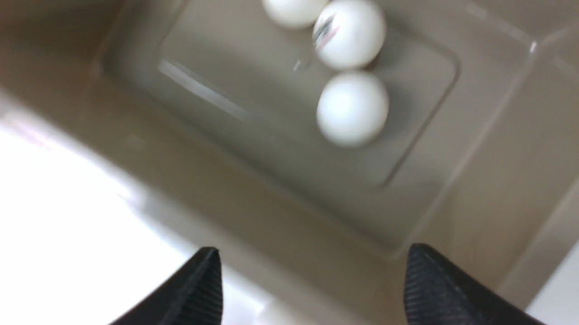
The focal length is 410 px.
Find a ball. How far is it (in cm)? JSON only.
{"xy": [350, 23], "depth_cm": 22.7}
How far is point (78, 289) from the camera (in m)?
0.289
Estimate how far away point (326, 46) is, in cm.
23.0
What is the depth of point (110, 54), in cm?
27.5
